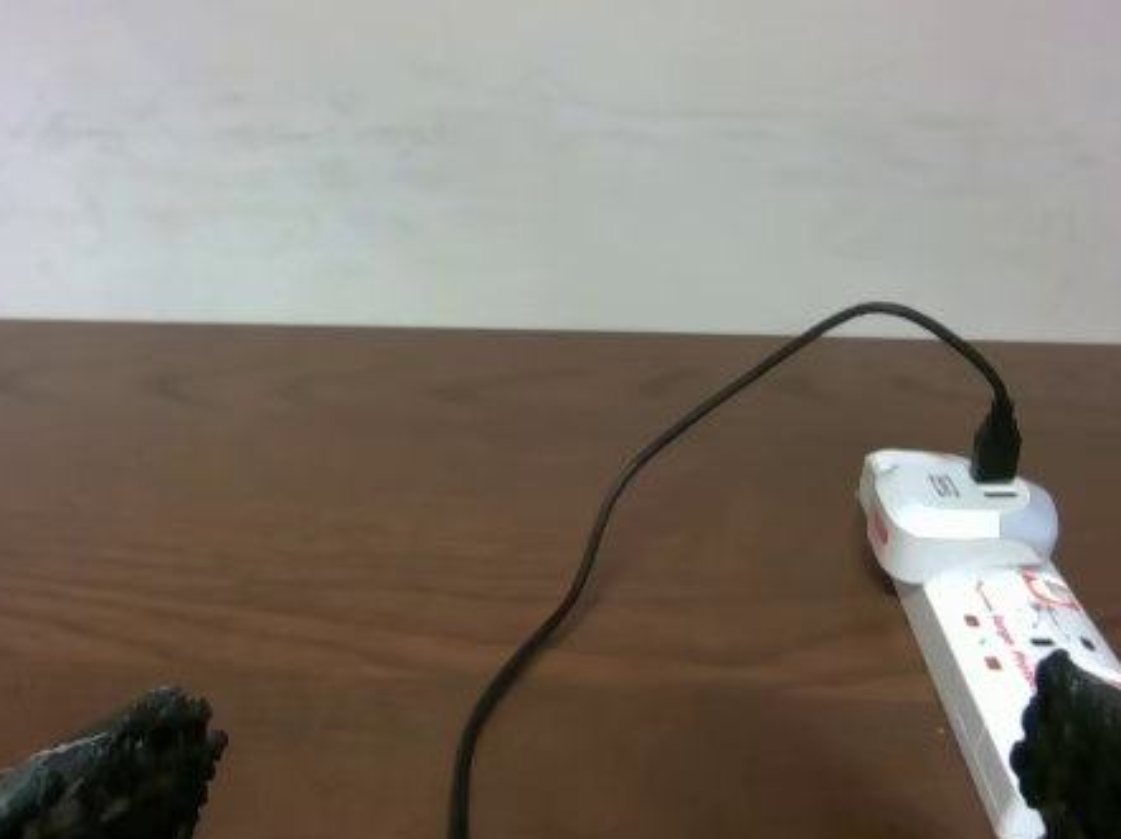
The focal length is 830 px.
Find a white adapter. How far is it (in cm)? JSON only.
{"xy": [962, 533], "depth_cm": 32.5}
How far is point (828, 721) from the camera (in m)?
0.306
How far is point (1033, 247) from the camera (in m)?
0.574
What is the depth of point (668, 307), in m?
0.609
